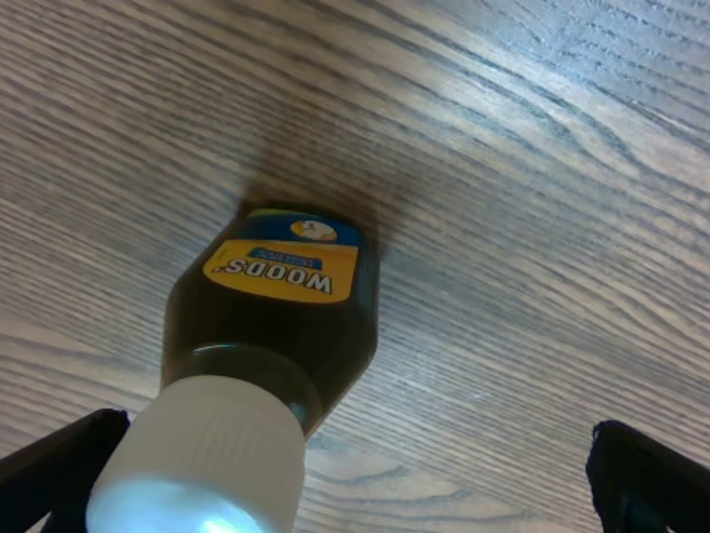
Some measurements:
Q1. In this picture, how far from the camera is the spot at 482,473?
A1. 20.7 cm, roughly.

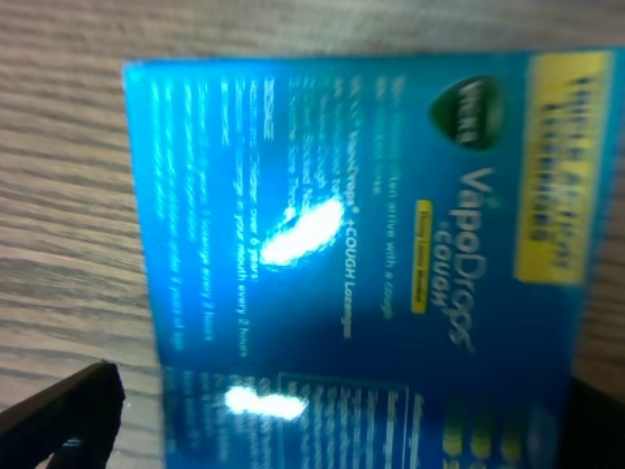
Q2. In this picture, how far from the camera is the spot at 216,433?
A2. 8.1 cm, roughly.

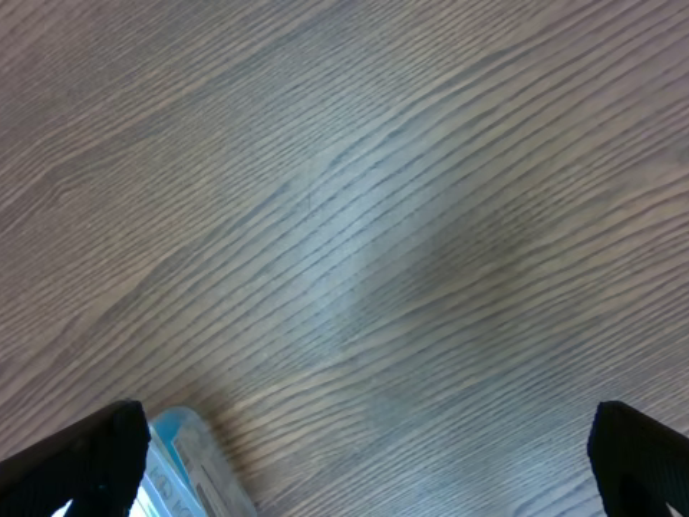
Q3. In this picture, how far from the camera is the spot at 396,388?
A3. 33.3 cm, roughly.

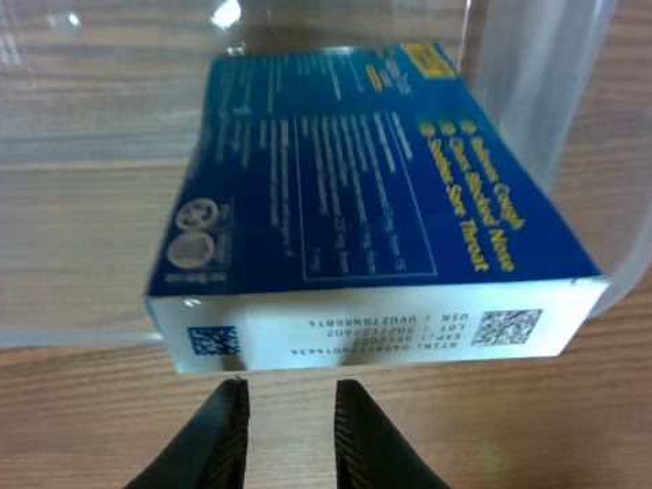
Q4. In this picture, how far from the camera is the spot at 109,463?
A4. 28.3 cm, roughly.

